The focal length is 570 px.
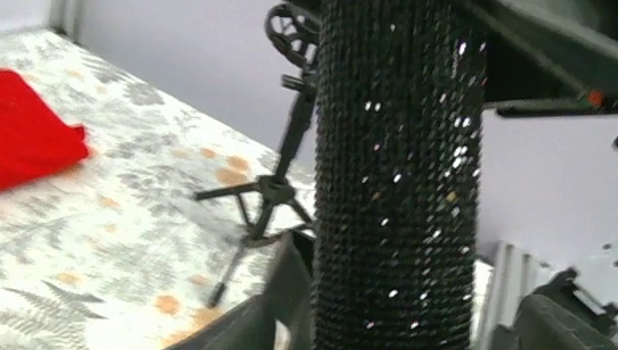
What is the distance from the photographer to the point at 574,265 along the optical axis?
486mm

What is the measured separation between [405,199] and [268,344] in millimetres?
50

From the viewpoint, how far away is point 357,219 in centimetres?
12.2

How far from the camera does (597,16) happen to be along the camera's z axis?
13.5 cm

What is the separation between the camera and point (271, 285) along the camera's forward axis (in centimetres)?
25.8

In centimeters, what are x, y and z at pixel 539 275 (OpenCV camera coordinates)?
(32.9, 14.3, 77.0)

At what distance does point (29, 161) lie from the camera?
588 millimetres

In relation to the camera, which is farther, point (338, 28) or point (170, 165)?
point (170, 165)

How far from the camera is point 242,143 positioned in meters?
0.803

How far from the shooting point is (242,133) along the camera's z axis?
0.833m

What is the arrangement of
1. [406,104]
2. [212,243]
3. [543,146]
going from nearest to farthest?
[406,104]
[212,243]
[543,146]

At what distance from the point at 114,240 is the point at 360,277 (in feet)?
1.588

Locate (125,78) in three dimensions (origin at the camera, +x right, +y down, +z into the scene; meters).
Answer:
(-0.245, -0.128, 0.849)

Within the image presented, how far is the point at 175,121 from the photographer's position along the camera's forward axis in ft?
2.600

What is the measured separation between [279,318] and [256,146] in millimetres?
571

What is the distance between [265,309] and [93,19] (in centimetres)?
90.5

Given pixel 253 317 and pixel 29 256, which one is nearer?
pixel 253 317

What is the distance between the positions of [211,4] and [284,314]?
692mm

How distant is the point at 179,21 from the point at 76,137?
1.046 ft

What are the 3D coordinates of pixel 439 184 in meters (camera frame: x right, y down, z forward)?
(0.028, 0.002, 0.121)

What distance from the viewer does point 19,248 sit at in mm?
522

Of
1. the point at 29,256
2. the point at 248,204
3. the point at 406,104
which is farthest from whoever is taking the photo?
the point at 248,204

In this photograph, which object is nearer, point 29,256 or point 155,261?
point 29,256
